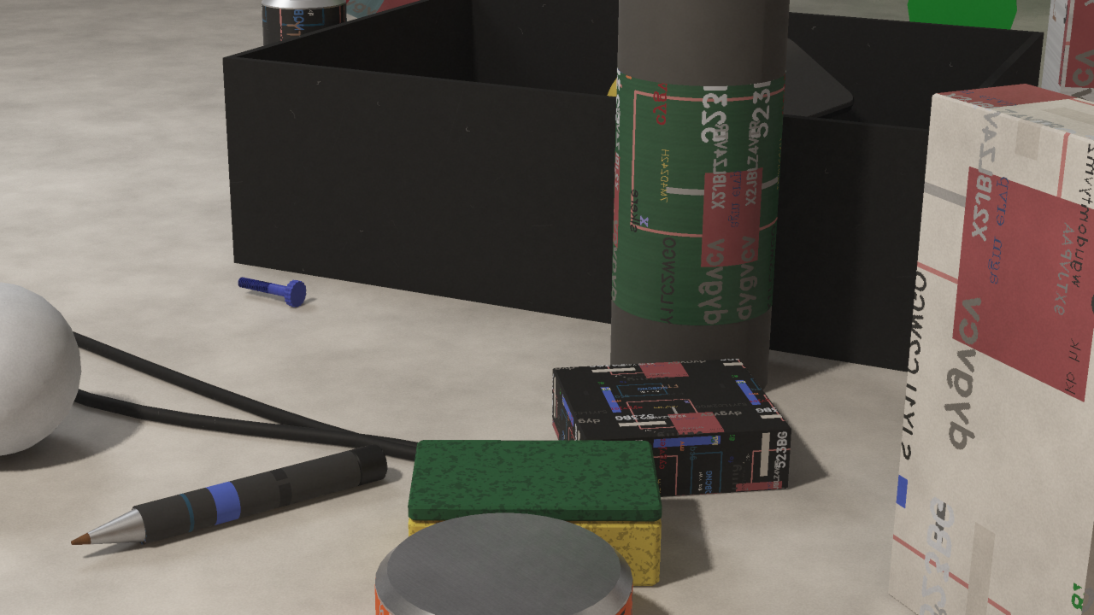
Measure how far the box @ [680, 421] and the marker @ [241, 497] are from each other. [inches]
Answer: 7.0
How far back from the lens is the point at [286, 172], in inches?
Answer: 36.3
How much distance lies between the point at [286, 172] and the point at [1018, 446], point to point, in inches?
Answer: 20.1
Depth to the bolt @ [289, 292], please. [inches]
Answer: 34.6
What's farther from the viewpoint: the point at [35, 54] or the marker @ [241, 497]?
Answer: point at [35, 54]
